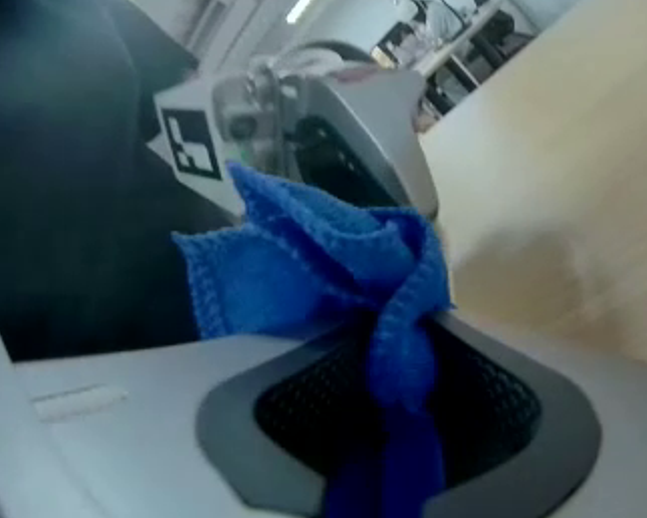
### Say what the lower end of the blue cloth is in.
A dark opening with a grey rim

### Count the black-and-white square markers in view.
One

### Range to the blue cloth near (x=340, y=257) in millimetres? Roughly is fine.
101mm

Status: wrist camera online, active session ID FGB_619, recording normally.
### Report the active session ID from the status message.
FGB_619

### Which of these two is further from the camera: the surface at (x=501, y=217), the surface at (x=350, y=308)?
The surface at (x=501, y=217)

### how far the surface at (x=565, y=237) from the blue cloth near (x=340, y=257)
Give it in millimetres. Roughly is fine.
146mm

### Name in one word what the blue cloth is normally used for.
Cleaning

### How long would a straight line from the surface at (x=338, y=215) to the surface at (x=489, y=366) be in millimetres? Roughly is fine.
66mm

